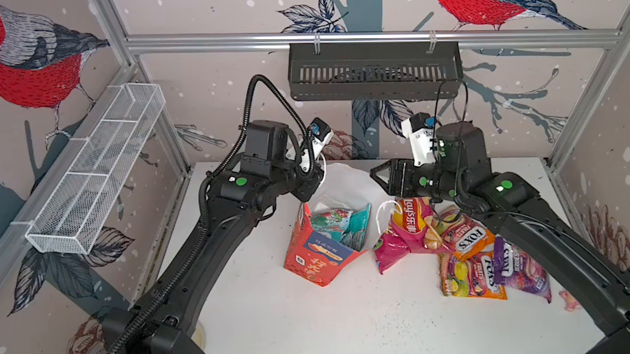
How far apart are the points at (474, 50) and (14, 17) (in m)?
0.959
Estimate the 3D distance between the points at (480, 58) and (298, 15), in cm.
47.3
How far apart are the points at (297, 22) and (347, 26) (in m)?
0.121
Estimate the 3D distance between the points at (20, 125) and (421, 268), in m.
0.876
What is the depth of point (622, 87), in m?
1.024
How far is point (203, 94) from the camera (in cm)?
108.8
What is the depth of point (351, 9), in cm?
92.9
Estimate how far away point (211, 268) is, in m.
0.566
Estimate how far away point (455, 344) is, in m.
0.881
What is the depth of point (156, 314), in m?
0.436
